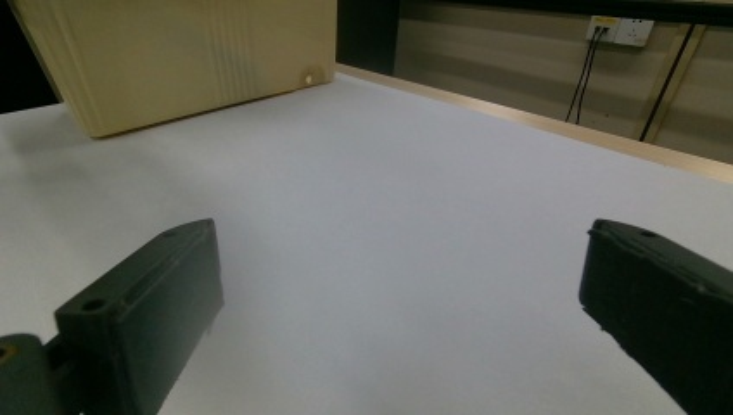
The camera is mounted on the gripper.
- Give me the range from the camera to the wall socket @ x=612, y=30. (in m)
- 1.15 m
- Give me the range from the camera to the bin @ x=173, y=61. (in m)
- 0.40 m
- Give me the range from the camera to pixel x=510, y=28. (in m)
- 1.34 m
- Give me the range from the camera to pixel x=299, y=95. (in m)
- 0.51 m
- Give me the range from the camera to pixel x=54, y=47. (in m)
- 0.34 m
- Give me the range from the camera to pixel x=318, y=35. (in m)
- 0.51 m
